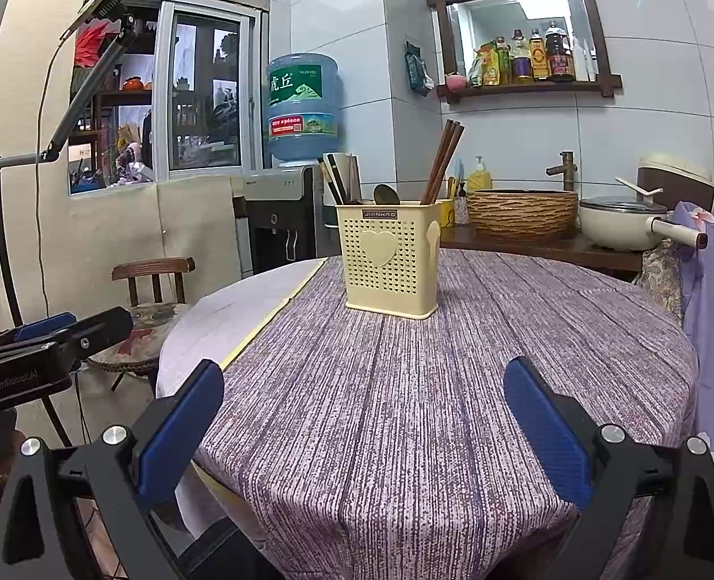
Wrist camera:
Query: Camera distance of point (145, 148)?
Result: about 102.2 centimeters
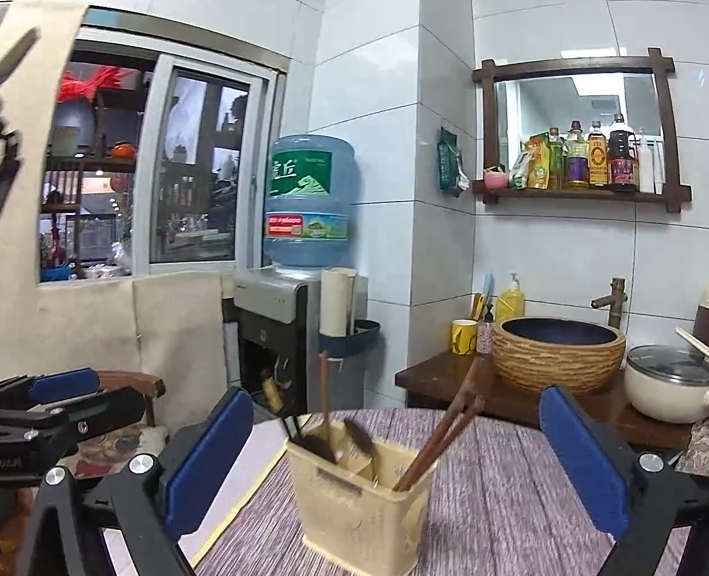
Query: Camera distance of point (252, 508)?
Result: about 40.5 centimeters
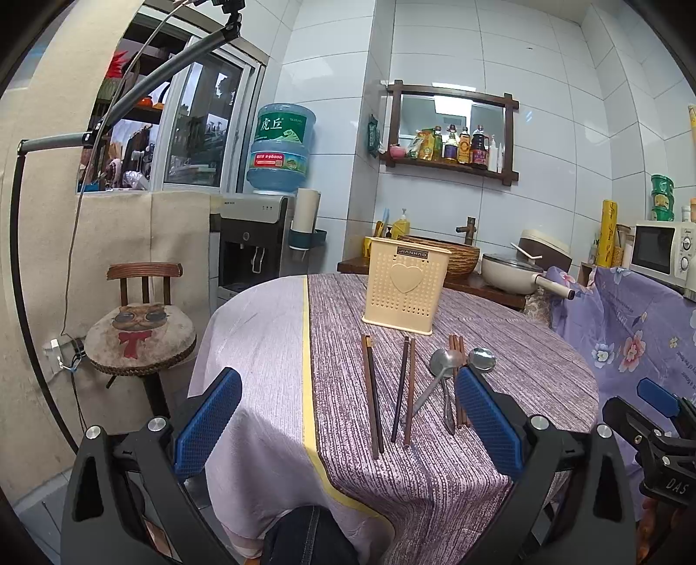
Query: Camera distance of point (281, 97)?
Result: about 109.0 centimeters
